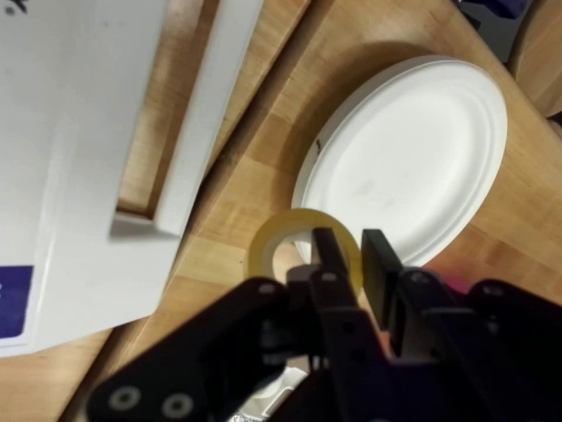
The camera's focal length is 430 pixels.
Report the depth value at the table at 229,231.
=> 24.3 cm.
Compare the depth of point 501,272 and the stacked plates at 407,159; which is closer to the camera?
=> The stacked plates at 407,159.
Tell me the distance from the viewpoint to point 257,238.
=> 17.5 cm.
